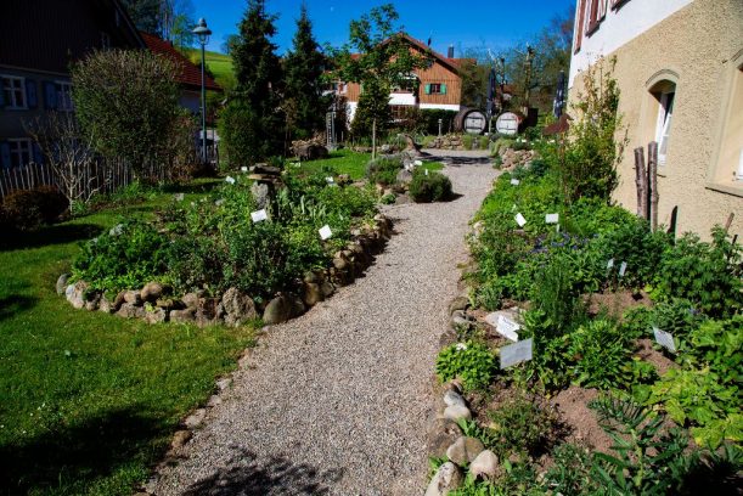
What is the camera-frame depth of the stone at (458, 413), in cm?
382.2
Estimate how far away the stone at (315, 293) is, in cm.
654.3
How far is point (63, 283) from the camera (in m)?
6.58
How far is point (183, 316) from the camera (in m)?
5.79
